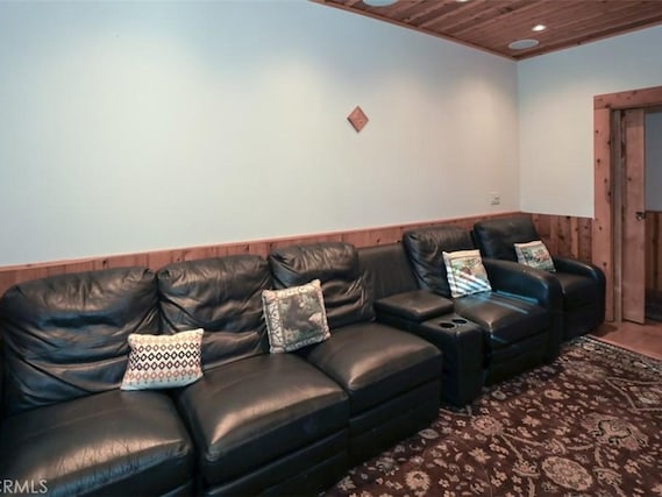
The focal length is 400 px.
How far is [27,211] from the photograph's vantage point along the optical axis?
6.78 feet

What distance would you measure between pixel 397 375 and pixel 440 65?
297cm

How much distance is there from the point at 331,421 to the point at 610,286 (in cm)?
354

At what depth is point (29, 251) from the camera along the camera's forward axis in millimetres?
2091

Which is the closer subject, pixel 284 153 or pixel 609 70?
pixel 284 153

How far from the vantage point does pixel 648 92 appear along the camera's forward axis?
3588 millimetres

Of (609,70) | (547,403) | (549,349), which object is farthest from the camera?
(609,70)

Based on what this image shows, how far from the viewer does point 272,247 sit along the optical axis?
9.33 ft

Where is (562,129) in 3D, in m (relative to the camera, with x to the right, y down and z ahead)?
(2.38, -1.22, 4.19)

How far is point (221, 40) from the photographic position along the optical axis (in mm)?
2548

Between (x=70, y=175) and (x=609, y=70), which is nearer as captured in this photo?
(x=70, y=175)

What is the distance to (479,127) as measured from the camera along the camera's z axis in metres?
4.15

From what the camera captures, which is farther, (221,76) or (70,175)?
(221,76)

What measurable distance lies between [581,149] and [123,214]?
4.17 meters

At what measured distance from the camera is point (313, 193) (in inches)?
120

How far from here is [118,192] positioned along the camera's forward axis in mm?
2287

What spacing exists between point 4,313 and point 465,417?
97.7 inches

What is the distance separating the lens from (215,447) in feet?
4.93

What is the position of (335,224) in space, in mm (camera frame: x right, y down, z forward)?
(36, -193, 3186)

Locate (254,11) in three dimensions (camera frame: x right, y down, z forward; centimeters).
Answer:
(-51, -157, 266)

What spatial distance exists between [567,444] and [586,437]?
152 mm

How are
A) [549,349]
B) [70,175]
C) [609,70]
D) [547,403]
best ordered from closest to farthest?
1. [70,175]
2. [547,403]
3. [549,349]
4. [609,70]

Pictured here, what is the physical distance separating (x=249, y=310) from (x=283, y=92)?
1.53 meters
